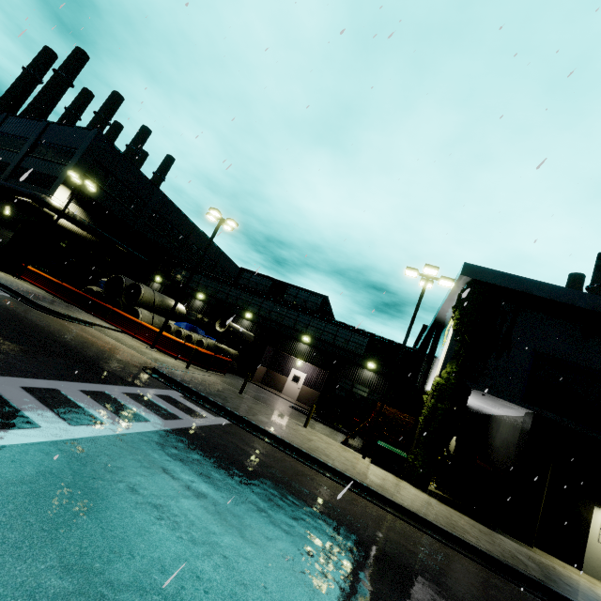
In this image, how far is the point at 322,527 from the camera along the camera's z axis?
6.38 metres

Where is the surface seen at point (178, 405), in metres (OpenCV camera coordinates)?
(-4.23, 3.64, 10.46)

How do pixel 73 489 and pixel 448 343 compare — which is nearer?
pixel 73 489

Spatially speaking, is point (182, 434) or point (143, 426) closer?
point (143, 426)

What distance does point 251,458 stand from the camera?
8477mm

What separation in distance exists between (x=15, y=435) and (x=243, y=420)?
7.51 meters

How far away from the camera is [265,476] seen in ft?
25.2

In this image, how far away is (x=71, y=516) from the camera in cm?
377

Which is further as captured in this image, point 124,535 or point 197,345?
point 197,345

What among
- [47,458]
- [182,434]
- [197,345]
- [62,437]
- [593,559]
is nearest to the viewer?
[47,458]

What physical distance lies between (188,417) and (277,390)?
18645 millimetres

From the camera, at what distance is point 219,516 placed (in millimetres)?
5117

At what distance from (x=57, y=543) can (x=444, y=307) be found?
20321mm

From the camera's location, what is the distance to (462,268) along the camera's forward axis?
590 inches

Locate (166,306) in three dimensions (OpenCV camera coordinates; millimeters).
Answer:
(-11613, 530, 26078)

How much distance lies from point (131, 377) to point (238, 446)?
5.29 metres

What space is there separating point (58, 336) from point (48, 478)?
415 inches

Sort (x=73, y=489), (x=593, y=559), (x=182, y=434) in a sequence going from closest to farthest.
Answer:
(x=73, y=489) < (x=182, y=434) < (x=593, y=559)

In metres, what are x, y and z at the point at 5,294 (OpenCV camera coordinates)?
(-16.15, -0.33, 16.44)

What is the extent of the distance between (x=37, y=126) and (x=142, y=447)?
41.1 metres

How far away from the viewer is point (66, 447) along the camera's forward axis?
16.8 ft

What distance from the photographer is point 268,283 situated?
32.9 metres

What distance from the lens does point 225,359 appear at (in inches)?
862
